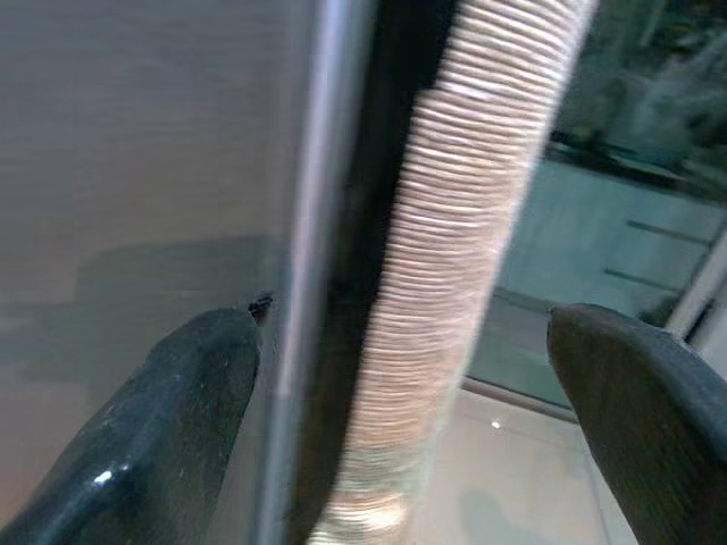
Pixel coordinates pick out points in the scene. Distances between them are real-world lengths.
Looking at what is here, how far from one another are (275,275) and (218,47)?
0.161 ft

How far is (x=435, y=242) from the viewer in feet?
0.280

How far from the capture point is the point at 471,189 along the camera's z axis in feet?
0.270

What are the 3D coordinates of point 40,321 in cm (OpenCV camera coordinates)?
(-8.4, 1.2, 12.0)

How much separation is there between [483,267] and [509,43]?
0.039m

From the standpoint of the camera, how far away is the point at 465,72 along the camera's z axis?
72 mm

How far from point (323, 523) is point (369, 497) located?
32mm

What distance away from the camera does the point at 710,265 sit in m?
1.106

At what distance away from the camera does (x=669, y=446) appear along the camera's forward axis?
0.210ft

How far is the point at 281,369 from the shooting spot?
10.9 cm

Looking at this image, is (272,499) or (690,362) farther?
(272,499)

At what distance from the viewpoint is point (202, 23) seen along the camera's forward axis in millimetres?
83

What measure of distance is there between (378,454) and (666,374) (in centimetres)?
6.5

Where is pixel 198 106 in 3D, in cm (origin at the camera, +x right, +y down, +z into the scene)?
(-3.2, -3.2, 8.8)

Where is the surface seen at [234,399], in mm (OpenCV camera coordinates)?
(-26, 25, 93)

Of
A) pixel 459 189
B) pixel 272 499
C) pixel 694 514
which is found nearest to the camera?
pixel 694 514

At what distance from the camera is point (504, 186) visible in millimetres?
85

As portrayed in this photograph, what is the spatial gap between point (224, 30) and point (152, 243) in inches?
1.94

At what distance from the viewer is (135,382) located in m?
0.065

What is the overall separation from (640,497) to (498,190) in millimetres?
54

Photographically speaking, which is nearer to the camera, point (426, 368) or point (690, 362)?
point (690, 362)

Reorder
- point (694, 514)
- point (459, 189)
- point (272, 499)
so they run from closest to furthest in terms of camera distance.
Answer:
1. point (694, 514)
2. point (459, 189)
3. point (272, 499)
